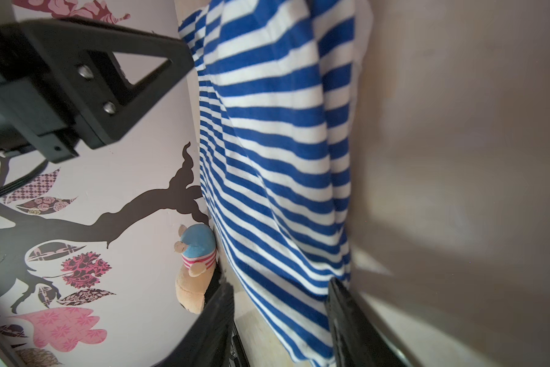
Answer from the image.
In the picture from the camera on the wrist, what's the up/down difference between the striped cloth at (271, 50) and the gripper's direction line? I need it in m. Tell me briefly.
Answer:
0.093 m up in the tool frame.
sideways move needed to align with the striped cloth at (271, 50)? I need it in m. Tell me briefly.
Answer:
0.005 m to the left.
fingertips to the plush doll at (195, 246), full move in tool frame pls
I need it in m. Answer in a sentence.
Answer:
The gripper should go 0.180 m to the left, 0.216 m down and 0.254 m forward.
